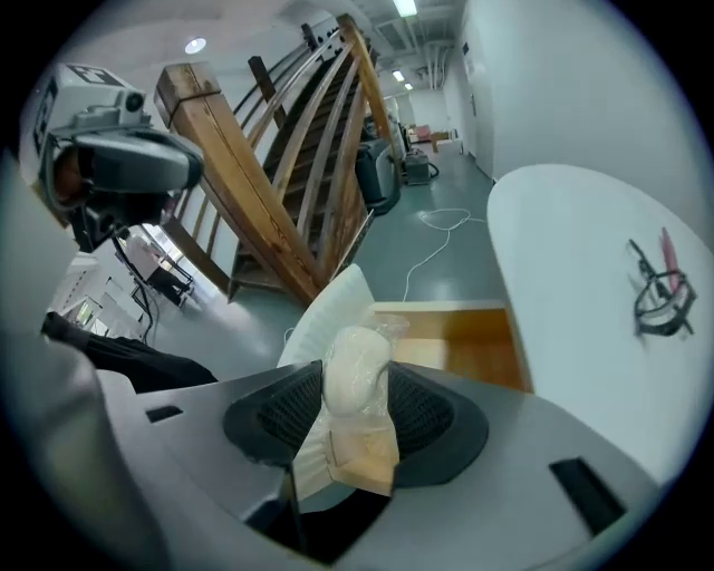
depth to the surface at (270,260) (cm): 59.4
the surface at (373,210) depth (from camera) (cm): 163.3
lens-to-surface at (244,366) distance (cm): 100.8
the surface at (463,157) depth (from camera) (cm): 248.9
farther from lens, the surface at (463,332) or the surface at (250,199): surface at (250,199)
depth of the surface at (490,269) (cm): 90.7
